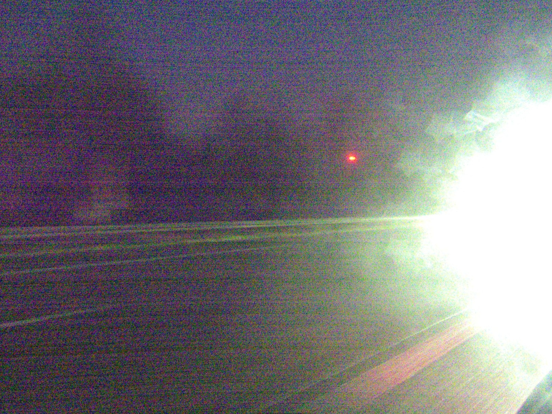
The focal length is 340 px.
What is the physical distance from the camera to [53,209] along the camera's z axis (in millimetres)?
16609

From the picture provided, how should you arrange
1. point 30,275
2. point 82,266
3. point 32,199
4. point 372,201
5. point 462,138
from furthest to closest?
point 462,138 → point 372,201 → point 32,199 → point 82,266 → point 30,275

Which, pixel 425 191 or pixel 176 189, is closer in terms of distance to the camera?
pixel 176 189

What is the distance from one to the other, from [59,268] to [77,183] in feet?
47.2

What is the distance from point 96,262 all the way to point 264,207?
15728mm

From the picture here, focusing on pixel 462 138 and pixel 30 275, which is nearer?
pixel 30 275

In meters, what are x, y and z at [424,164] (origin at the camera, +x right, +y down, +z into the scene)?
(22.09, -6.05, 50.26)

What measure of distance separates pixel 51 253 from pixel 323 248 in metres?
8.20

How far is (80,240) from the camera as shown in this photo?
13281 mm

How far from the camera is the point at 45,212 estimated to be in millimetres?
17138

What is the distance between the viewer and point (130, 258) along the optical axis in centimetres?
930

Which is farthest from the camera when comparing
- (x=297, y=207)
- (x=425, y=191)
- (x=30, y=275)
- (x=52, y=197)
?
(x=425, y=191)

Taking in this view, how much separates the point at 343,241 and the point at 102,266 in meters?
8.70

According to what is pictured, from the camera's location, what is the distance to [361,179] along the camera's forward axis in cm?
3478

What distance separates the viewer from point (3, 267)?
8008 mm

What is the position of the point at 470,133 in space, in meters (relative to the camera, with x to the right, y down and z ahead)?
(26.93, -9.80, 46.61)

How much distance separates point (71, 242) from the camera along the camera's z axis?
13394 mm

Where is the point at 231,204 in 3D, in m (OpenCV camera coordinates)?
(-2.73, -0.18, 21.43)

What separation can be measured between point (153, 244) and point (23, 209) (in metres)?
8.57

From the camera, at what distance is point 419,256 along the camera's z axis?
31.5ft

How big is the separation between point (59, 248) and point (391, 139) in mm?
34259

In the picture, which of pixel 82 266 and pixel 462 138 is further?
pixel 462 138

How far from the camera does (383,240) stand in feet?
45.8
